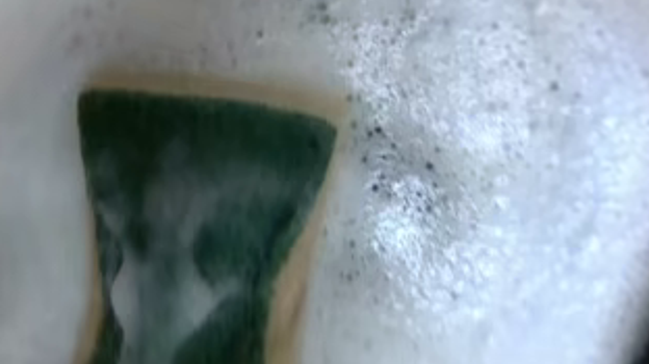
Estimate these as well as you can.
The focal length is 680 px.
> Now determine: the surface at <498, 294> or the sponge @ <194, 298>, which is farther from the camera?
surface at <498, 294>
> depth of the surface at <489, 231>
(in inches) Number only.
6.3
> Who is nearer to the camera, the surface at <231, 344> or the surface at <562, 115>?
surface at <231, 344>
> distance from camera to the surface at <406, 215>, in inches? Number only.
6.2
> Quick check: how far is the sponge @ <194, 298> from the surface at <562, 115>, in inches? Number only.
3.5
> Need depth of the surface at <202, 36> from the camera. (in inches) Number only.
5.9
